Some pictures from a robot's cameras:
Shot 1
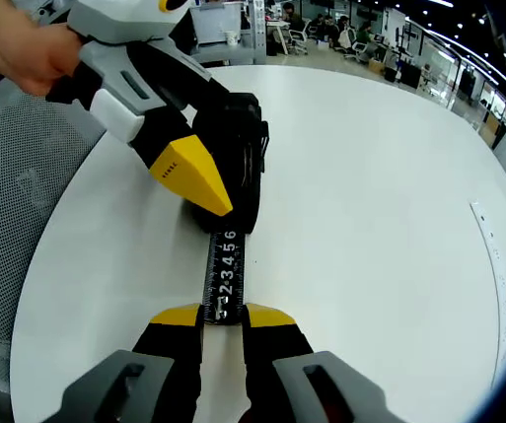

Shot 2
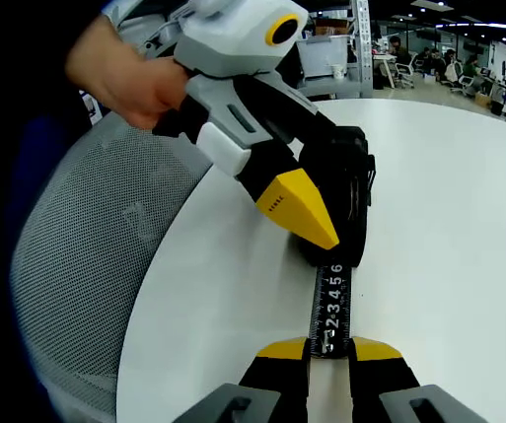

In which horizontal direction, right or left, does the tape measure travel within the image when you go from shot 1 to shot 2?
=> Right
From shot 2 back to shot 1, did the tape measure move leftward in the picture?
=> Yes
